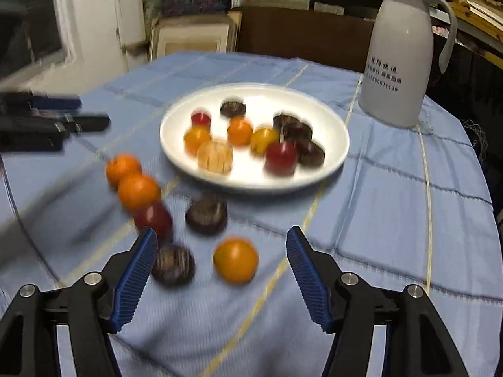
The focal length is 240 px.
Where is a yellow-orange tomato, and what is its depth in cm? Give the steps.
Position in the image: (198, 134)
Endpoints: (185, 149), (206, 127)
Span in the image = sqrt((206 - 185)**2 + (149 - 127)**2) = 30 px
Physical span ~ 3.8 cm
Distance = focal length * physical span / span in the image = 240 * 3.8 / 30 = 30.4 cm
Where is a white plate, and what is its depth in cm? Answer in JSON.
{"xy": [263, 100], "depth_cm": 40.8}
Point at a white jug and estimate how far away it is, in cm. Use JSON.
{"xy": [401, 41], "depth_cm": 28.7}
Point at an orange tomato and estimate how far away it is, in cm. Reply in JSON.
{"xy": [139, 191], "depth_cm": 23.1}
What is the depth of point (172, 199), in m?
0.267
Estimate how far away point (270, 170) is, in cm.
27.0
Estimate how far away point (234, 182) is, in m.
0.229
